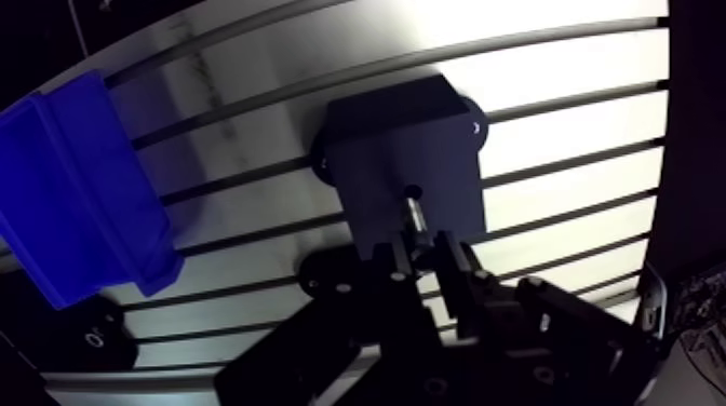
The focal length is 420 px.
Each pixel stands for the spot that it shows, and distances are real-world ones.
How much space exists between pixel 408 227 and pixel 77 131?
20.0 centimetres

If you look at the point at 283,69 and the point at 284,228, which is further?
the point at 284,228

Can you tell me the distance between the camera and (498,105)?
257 mm

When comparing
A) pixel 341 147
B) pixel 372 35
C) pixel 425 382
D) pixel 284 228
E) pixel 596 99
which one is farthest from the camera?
pixel 284 228

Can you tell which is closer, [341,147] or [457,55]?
[341,147]

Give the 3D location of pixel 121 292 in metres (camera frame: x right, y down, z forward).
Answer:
(-0.219, 0.082, 0.353)

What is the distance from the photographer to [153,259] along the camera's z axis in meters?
0.269

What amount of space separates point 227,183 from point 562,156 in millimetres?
249

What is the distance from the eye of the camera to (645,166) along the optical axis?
0.919ft

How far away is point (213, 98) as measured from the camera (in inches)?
9.97

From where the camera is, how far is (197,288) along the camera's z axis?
0.347 meters

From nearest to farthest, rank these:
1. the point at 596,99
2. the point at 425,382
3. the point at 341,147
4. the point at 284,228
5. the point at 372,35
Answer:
the point at 425,382
the point at 341,147
the point at 372,35
the point at 596,99
the point at 284,228

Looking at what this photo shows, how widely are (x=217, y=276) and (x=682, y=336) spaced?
246.2 centimetres

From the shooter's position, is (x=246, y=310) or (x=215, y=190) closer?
(x=215, y=190)

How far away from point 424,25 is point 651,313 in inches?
15.57

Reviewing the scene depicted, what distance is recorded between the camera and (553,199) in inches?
11.74

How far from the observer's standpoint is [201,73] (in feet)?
0.800

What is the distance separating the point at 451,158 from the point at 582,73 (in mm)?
135

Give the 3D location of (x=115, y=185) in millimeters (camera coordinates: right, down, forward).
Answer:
(-152, -14, 241)

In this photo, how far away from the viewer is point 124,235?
241mm

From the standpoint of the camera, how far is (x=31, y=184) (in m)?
0.255

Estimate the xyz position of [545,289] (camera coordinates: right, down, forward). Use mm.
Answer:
(66, 28, 125)

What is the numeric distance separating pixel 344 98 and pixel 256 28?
7.0cm
